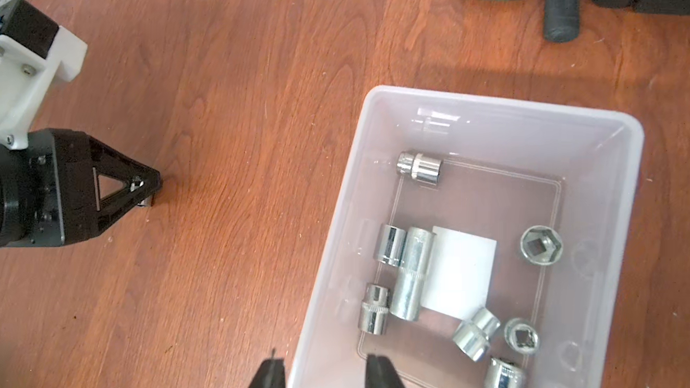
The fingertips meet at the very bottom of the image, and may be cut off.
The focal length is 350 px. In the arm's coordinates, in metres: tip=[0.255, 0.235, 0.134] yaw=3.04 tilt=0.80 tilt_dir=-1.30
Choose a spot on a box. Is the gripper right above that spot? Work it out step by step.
Box: at (499, 105)
Spot straight below the gripper: (405, 328)
Gap right in the image: about 0.056 m
Gap up in the image: about 0.093 m
Image right, in the arm's axes = (cos(yaw), sin(yaw)) = (cos(3.04), sin(3.04)) = (-0.995, 0.101)
Image up, in the arm's axes = (-sin(yaw), cos(yaw)) = (-0.101, -0.995)
Move = gap right * image right + gap up * image up = 0.056 * (-0.995, 0.101) + 0.093 * (-0.101, -0.995) = (-0.065, -0.087) m
Target = tip + move = (0.255, 0.235) + (-0.065, -0.087) = (0.190, 0.148) m
Distance to move = sqrt((-0.065)^2 + (-0.087)^2) = 0.109 m
Lined up (within 0.02 m)? 0.109 >= 0.02, so no
